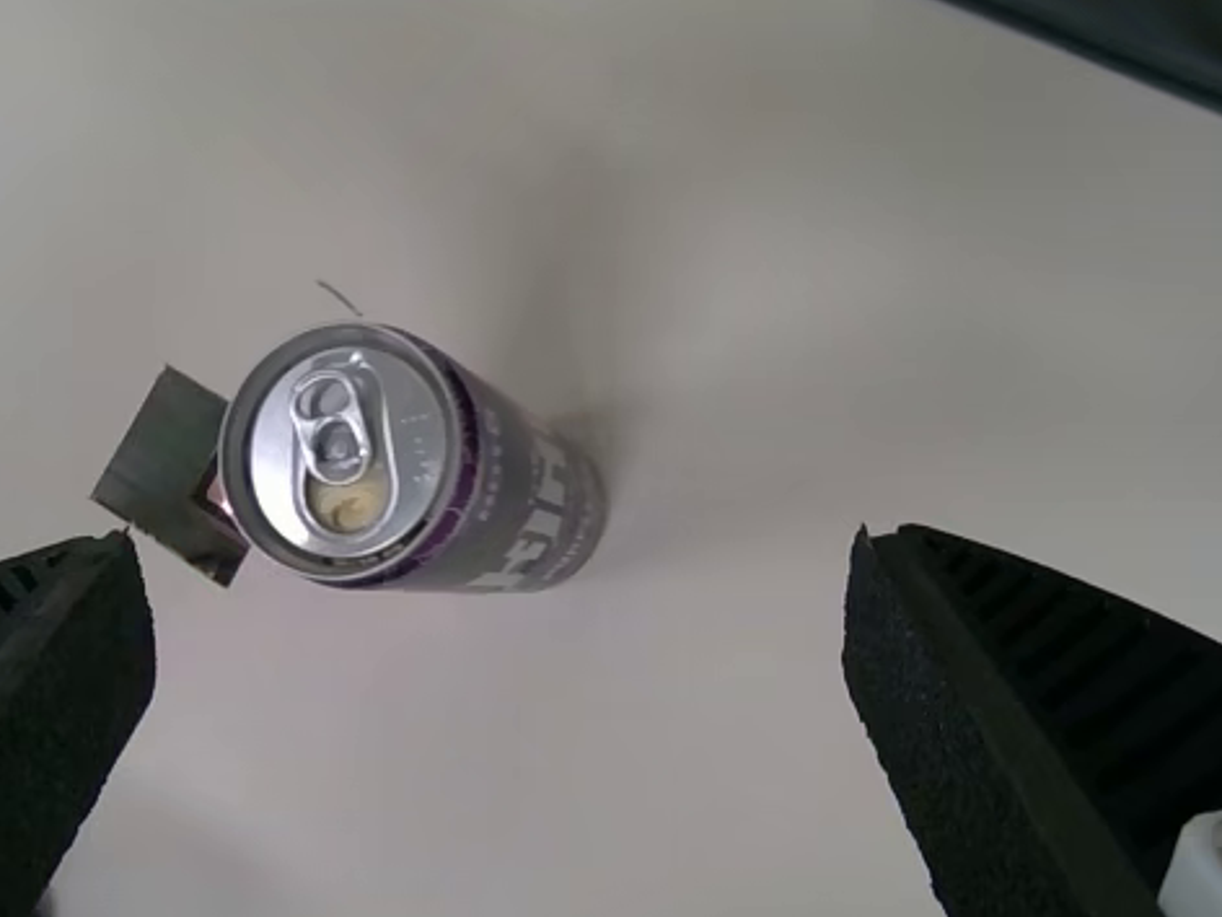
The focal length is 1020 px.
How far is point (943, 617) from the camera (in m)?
0.095
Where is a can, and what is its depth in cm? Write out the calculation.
Location: (376, 467)
Edge pixels: (343, 586), (474, 375)
Size in pixels = sqrt((474 - 343)^2 + (586 - 375)^2) = 248 px
Actual size: about 5.1 cm
Depth = focal length * actual size / size in pixels = 1020 * 5.1 / 248 = 21.0 cm
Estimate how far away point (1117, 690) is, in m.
0.083
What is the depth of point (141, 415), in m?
0.389
